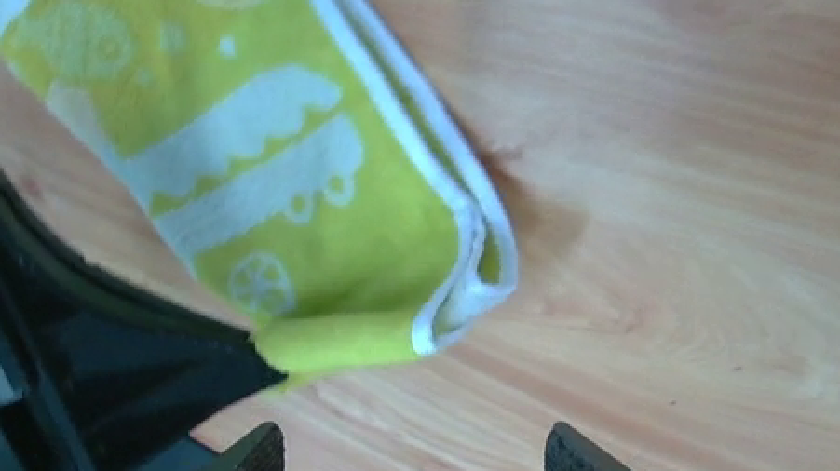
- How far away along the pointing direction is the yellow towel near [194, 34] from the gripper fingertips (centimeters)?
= 16.6
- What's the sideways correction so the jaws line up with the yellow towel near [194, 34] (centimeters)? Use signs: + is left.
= +7.9
